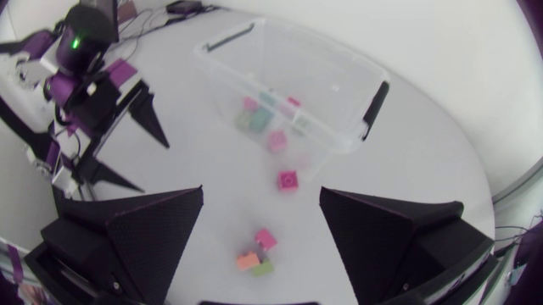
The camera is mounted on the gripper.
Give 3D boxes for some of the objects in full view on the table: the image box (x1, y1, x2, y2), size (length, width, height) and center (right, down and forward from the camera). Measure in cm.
clear plastic bin: [194, 18, 389, 180], [28.9, 20.0, 18.2], [2.7, -10.1, 33.4] cm

